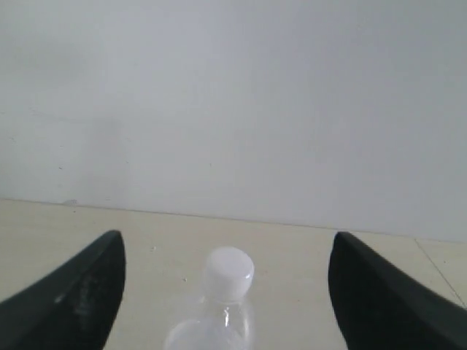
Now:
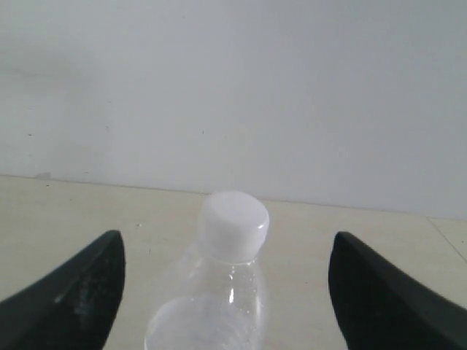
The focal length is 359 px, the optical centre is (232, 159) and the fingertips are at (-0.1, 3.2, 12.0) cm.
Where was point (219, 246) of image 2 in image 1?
[216, 290]
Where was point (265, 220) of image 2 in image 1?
[251, 271]
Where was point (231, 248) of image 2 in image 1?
[225, 292]
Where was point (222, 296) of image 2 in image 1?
[221, 320]
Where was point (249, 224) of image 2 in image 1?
[238, 275]
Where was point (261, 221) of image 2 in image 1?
[248, 273]
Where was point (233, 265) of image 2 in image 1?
[227, 304]
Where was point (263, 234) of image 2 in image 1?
[249, 282]
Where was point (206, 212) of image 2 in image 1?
[209, 265]
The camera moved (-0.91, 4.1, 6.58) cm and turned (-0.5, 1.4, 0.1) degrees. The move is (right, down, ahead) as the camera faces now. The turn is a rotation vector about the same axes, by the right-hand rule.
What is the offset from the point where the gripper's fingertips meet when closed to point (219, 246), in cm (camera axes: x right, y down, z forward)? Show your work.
In image 1: (216, 290)
Lens distortion: small
With the camera's turn undone = (216, 290) rotated by (0.5, -1.4, -0.1) degrees = (207, 287)
Shift in y = 287 - 246 = 41 px
Pixels from centre = 287 - 159 = 128 px
Depth = (focal length * move down - pixels from centre * move ahead) / shift = (359 * 4.1 - 128 * 6.58) / 41 = (1471.9 - 842.24) / 41 = 629.66 / 41 = 15.4 cm
Right of the camera = (x - centre x) * depth / focal length = (219 - 232) * 15.4 / 359 = -0.6 cm
Down from the camera = (y - centre y) * depth / focal length = (246 - 159) * 15.4 / 359 = 3.7 cm
Offset = (right, down, depth) - fingertips = (-0.6, 3.7, 15.4) - (-0.1, 3.2, 12.0) = (-0.5, 0.5, 3.4) cm
Between the fingers? no
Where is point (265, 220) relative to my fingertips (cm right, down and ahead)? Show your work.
In image 1: (251, 271)
Lens distortion: small
With the camera's turn undone = (251, 271) rotated by (0.5, -1.4, -0.1) degrees = (242, 267)
Shift in y = 267 - 220 = 47 px
Pixels from centre = 267 - 159 = 108 px
Depth = (focal length * move down - pixels from centre * move ahead) / shift = (359 * 4.1 - 108 * 6.58) / 47 = (1471.9 - 710.64) / 47 = 761.26 / 47 = 16.2 cm
Right of the camera = (x - centre x) * depth / focal length = (265 - 232) * 16.2 / 359 = 1.5 cm
Down from the camera = (y - centre y) * depth / focal length = (220 - 159) * 16.2 / 359 = 2.8 cm
Offset = (right, down, depth) - fingertips = (1.5, 2.8, 16.2) - (-0.1, 3.2, 12.0) = (1.6, -0.4, 4.2) cm
Between the fingers? no
